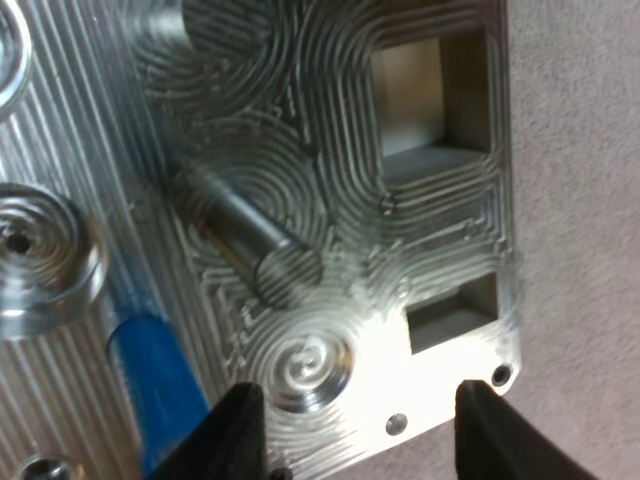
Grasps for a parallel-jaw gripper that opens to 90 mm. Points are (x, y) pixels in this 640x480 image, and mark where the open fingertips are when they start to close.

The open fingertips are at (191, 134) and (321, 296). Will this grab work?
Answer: Yes

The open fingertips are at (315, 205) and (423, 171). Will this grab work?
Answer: No

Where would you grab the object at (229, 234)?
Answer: [[193, 287], [302, 184]]

